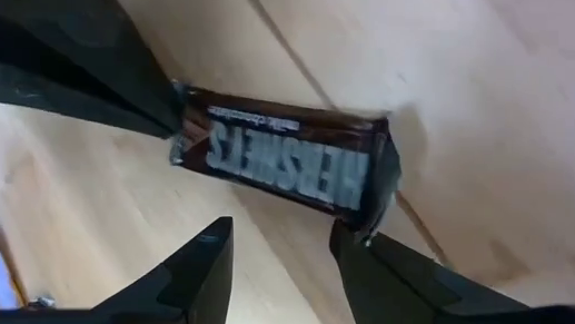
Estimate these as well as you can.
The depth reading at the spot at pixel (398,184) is 3.9 inches.
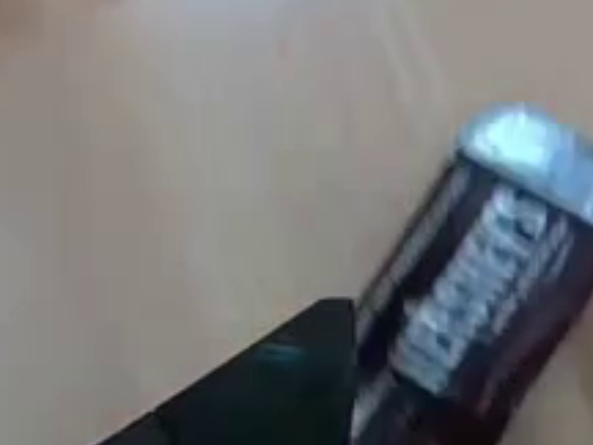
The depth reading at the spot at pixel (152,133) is 6.2 inches.
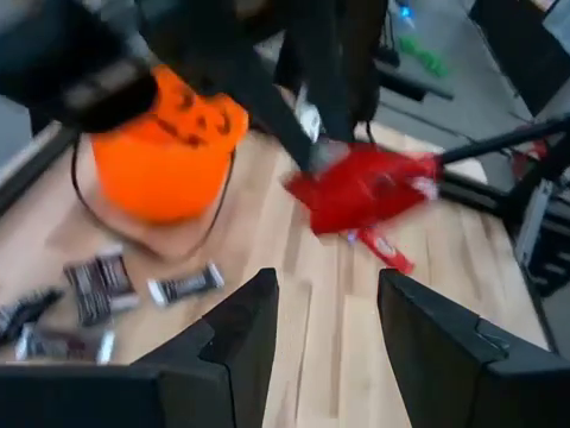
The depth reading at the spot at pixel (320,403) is 15.4 inches.
